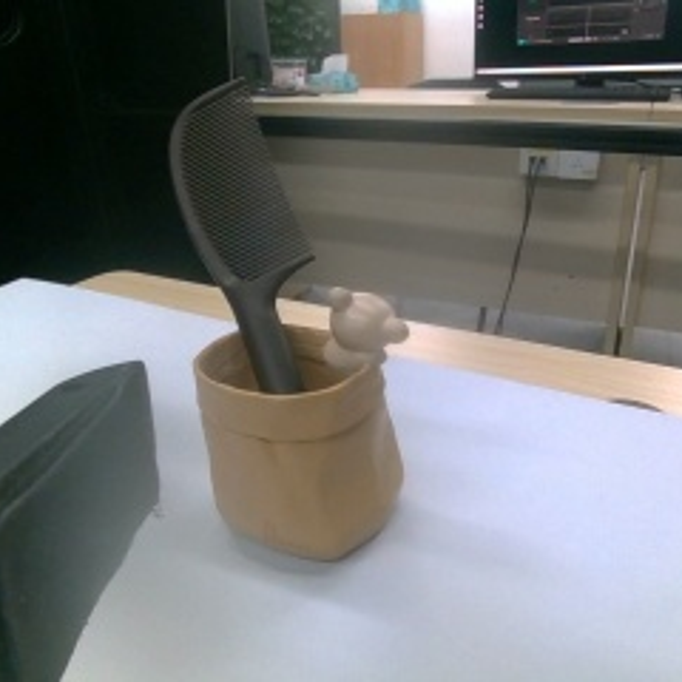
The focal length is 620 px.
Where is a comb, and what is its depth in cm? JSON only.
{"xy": [237, 214], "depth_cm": 28.3}
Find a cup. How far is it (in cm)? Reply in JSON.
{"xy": [302, 444], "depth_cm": 23.1}
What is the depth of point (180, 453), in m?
0.33
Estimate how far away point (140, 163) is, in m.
1.39
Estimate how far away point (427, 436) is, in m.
0.33
